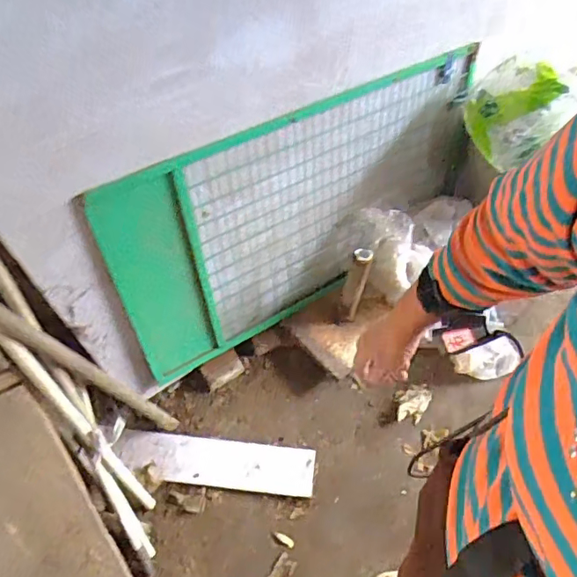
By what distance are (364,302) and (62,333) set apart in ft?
2.68

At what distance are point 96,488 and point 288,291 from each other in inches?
26.46

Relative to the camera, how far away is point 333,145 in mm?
1217

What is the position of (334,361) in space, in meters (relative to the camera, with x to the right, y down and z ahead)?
(0.126, 0.199, 1.407)

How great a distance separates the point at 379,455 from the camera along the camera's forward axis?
137.2 centimetres

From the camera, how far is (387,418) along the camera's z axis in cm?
140.3

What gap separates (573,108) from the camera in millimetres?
1156

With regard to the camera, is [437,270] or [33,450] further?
[33,450]

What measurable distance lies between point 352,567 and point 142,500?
1.688 feet

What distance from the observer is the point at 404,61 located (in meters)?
1.45

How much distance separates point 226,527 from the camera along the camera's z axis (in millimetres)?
1232

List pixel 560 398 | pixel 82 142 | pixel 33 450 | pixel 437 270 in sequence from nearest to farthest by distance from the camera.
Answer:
pixel 560 398, pixel 437 270, pixel 82 142, pixel 33 450

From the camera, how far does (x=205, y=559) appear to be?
120.3 centimetres

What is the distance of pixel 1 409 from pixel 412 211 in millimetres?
1112

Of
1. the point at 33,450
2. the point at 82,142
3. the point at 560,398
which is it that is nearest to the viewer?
the point at 560,398

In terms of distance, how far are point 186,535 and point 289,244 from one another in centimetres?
74.3

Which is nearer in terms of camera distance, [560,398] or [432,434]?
[560,398]

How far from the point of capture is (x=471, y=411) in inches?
54.22

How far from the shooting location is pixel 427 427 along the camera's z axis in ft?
4.46

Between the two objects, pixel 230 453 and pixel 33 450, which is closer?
pixel 33 450

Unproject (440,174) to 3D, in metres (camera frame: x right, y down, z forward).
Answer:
(0.431, -0.324, 1.443)

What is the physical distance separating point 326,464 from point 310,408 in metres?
0.15

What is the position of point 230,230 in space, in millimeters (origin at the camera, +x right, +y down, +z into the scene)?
(-135, -136, 1194)
